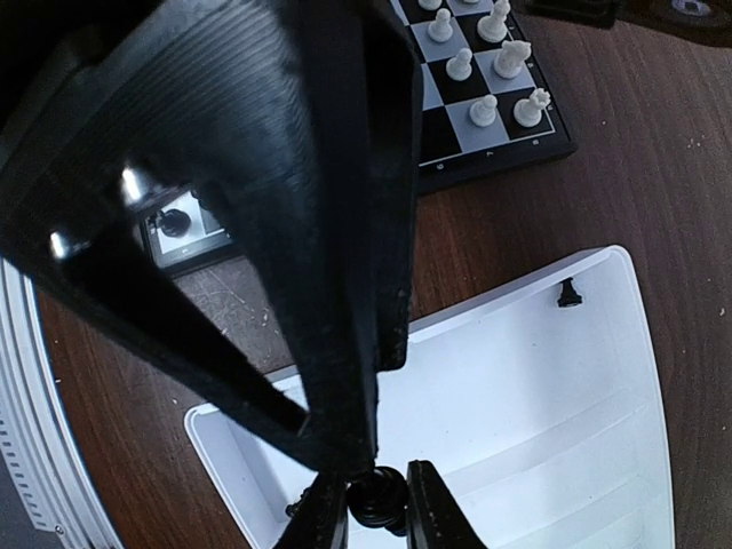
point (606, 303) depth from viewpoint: 217 millimetres.
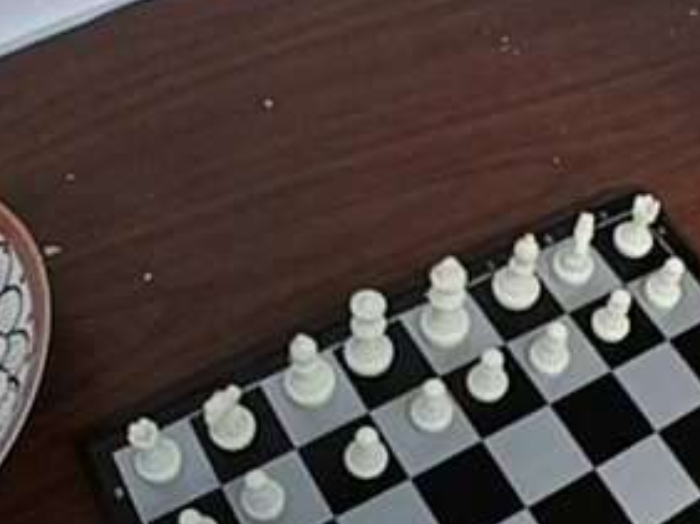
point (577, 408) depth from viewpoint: 315 millimetres.
